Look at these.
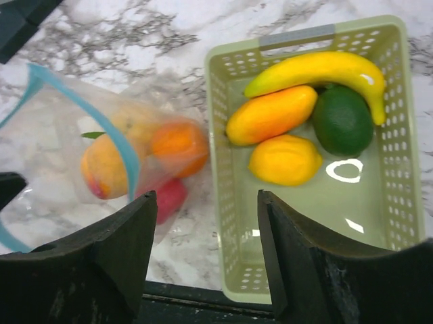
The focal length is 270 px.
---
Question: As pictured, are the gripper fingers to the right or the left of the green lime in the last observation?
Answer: left

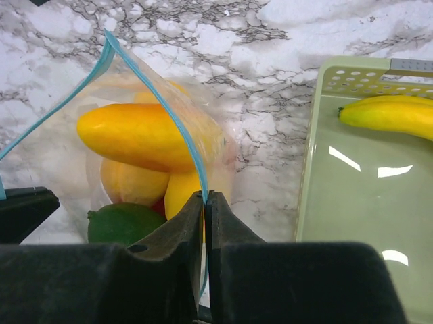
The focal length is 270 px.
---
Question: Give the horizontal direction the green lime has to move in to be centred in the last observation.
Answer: right

